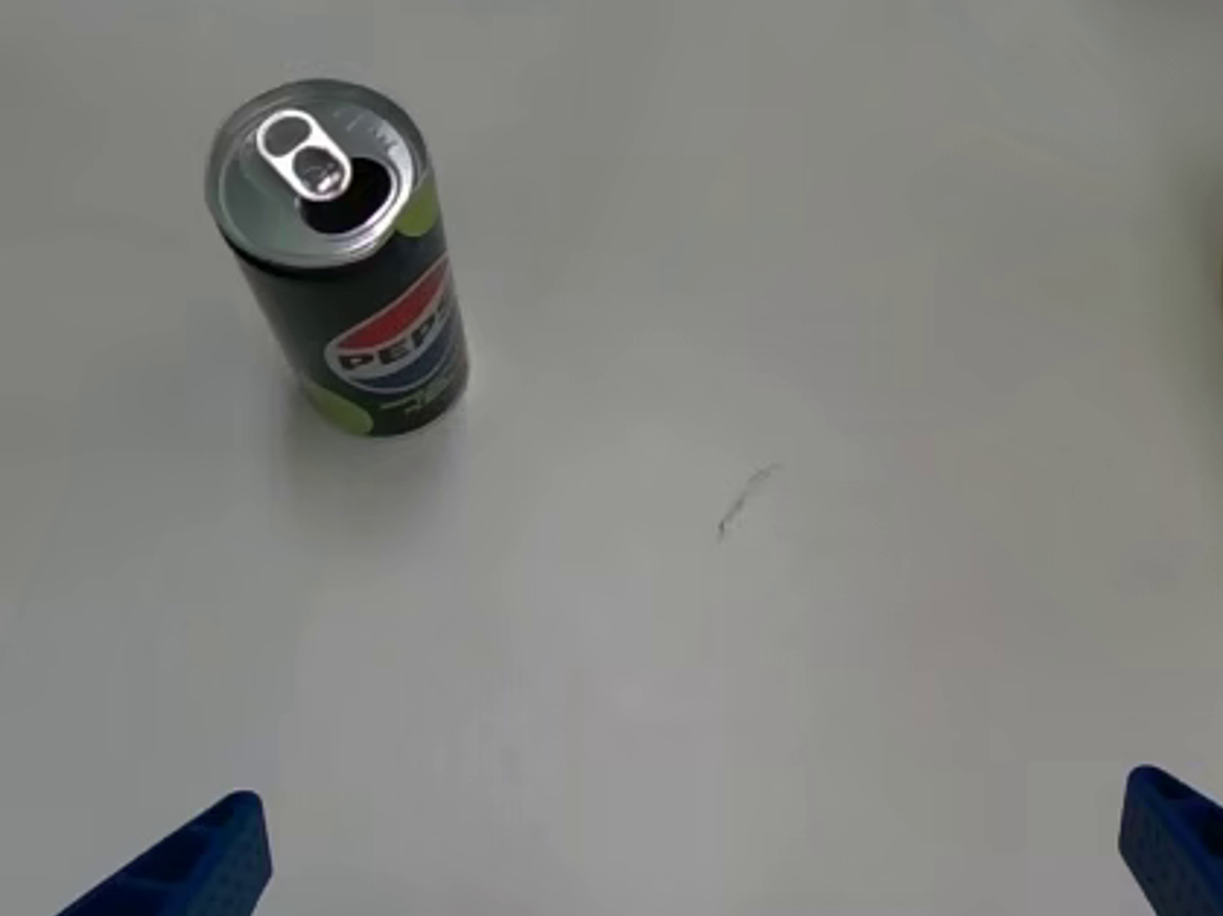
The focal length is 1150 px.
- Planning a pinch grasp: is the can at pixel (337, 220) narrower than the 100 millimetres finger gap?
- yes
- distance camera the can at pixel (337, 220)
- approximately 26.1 centimetres
